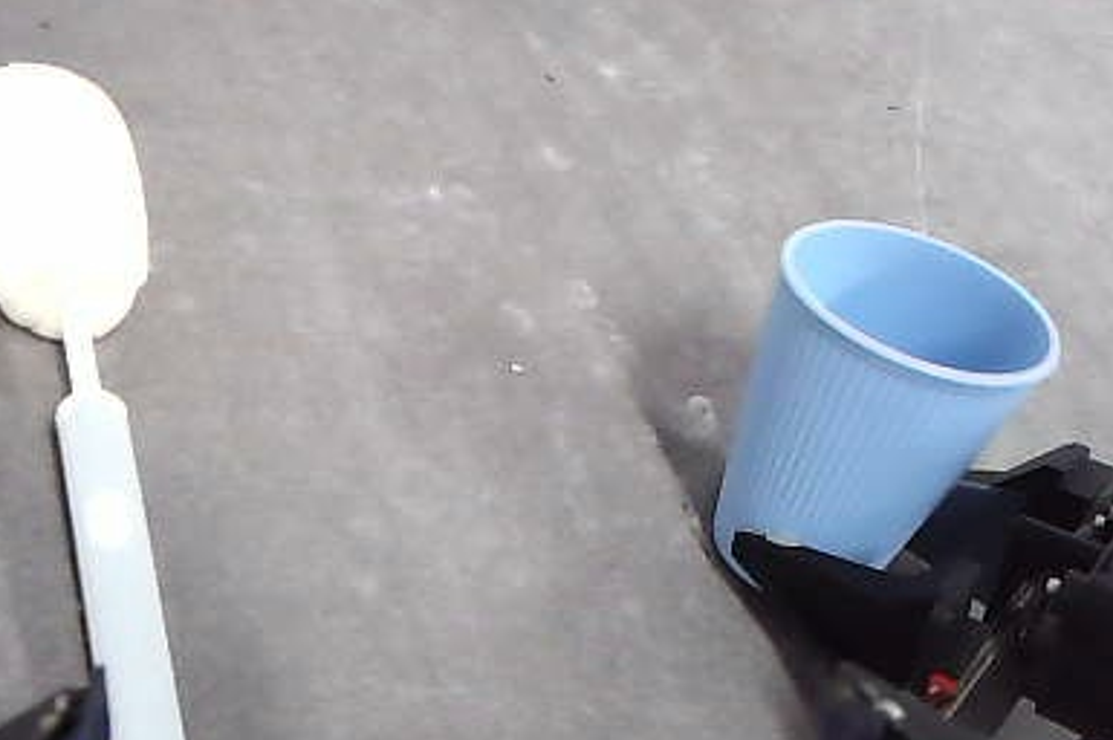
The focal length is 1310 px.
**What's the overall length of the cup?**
roughly 0.102m

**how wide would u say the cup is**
roughly 0.071m

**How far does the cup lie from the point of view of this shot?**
roughly 0.410m

